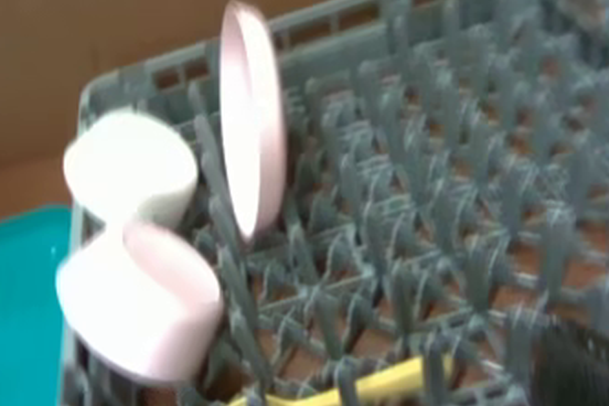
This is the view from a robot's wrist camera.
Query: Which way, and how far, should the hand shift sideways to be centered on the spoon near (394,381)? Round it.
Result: For the spoon near (394,381): 3 in right.
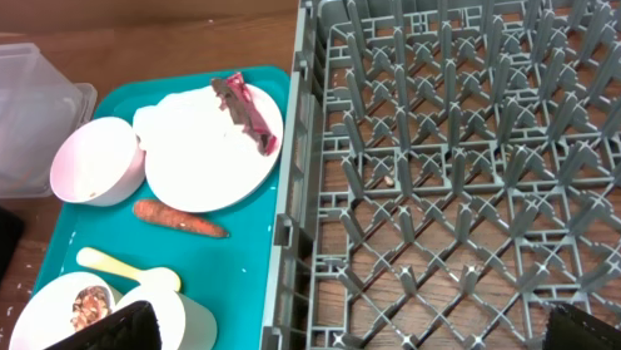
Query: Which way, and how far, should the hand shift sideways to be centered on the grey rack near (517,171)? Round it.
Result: For the grey rack near (517,171): 6 in right.
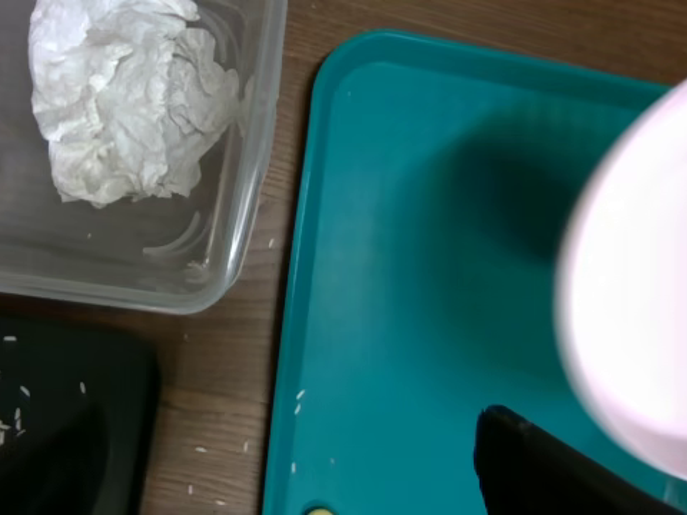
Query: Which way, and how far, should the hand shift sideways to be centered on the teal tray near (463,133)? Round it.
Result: For the teal tray near (463,133): 4 in right.
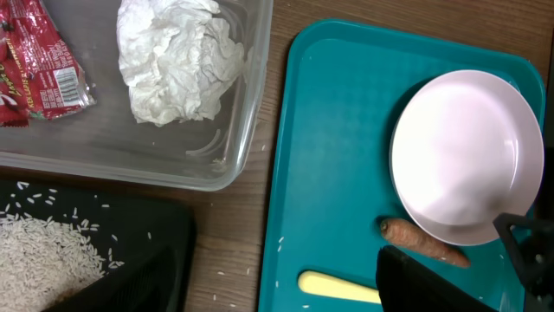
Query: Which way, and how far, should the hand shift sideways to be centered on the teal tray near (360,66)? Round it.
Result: For the teal tray near (360,66): 3 in right.
